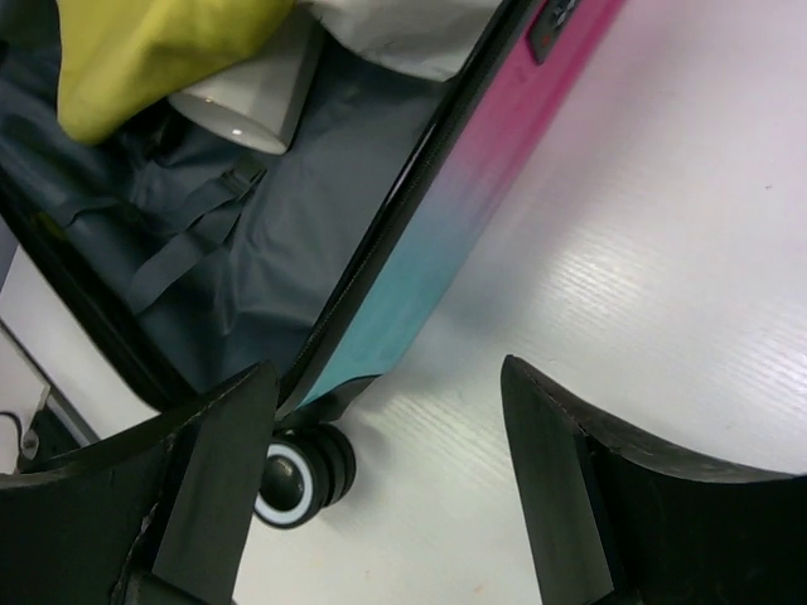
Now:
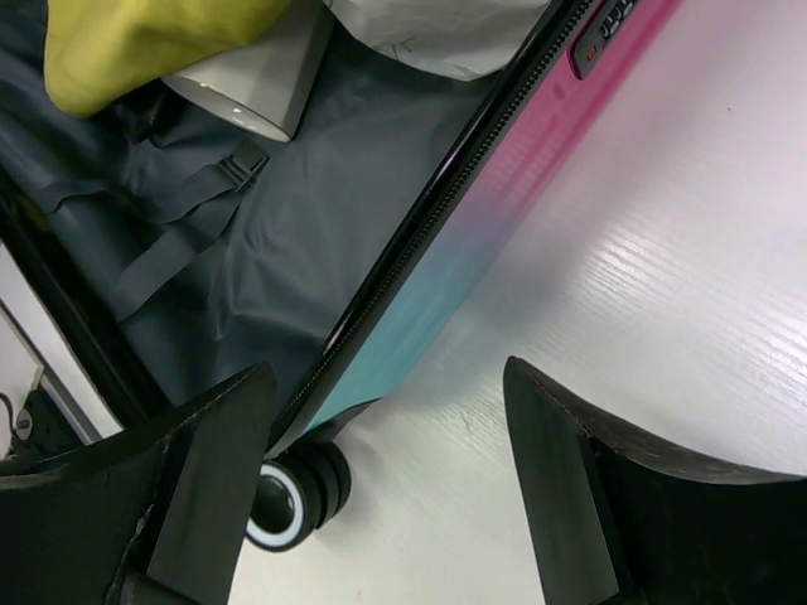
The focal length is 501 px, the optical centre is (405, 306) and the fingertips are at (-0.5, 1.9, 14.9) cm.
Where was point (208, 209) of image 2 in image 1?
[212, 219]
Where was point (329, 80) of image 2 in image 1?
[322, 91]
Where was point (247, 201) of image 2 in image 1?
[248, 209]
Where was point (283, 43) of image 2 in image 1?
[279, 59]
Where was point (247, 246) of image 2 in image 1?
[250, 247]
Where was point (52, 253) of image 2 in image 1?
[70, 258]
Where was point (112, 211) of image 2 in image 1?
[123, 223]
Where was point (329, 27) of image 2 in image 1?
[321, 40]
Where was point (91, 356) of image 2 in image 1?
[113, 346]
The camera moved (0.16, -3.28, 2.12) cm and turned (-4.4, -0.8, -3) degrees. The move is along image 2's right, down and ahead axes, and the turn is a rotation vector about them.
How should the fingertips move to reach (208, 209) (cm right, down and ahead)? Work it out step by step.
Same point in image 1: (212, 219)
Lens distortion: small
Corrected for the turn = (212, 219) rotated by (4.4, 0.8, 3) degrees = (223, 169)
Shift in y = 169 - 209 = -40 px
Pixels from centre = 169 - 306 = -137 px
Depth = (focal length * move down - pixels from centre * move ahead) / shift = (501 * (-3.28) - (-137) * 2.12) / (-40) = (-1643.28 - (-290.44)) / (-40) = -1352.84 / (-40) = 33.8 cm
Right of the camera = (x - centre x) * depth / focal length = (208 - 405) * 33.8 / 501 = -13.3 cm
Down from the camera = (y - centre y) * depth / focal length = (209 - 306) * 33.8 / 501 = -6.5 cm
Offset = (right, down, depth) - fingertips = (-13.3, -6.5, 33.8) - (-0.5, 1.9, 14.9) = (-12.8, -8.4, 18.9) cm
If I closed now, would that point be between the fingertips? no
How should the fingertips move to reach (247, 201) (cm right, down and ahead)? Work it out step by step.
Same point in image 1: (248, 209)
Lens distortion: small
Corrected for the turn = (248, 209) rotated by (4.4, 0.8, 3) degrees = (259, 161)
Shift in y = 161 - 201 = -40 px
Pixels from centre = 161 - 306 = -145 px
Depth = (focal length * move down - pixels from centre * move ahead) / shift = (501 * (-3.28) - (-145) * 2.12) / (-40) = (-1643.28 - (-307.4)) / (-40) = -1335.88 / (-40) = 33.4 cm
Right of the camera = (x - centre x) * depth / focal length = (247 - 405) * 33.4 / 501 = -10.5 cm
Down from the camera = (y - centre y) * depth / focal length = (201 - 306) * 33.4 / 501 = -7.0 cm
Offset = (right, down, depth) - fingertips = (-10.5, -7.0, 33.4) - (-0.5, 1.9, 14.9) = (-10.0, -8.9, 18.5) cm
If I closed now, would that point be between the fingertips? no
